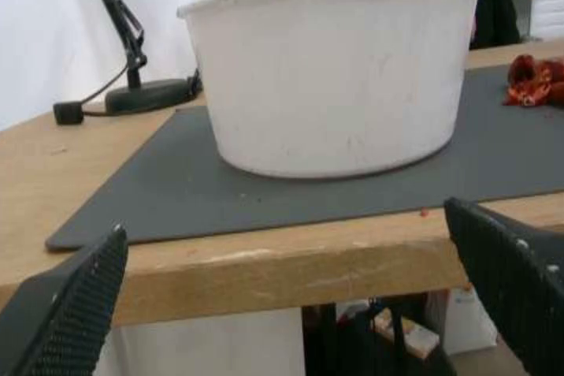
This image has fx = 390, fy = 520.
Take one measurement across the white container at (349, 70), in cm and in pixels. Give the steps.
Physical size ≈ 17.5 cm
Edge pixels: (205, 89), (465, 56)
Size in the image = sqrt((465 - 205)^2 + (89 - 56)^2) = 262 px
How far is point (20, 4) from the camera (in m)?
0.79
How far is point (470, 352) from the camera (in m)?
1.19
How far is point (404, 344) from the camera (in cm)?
114.4
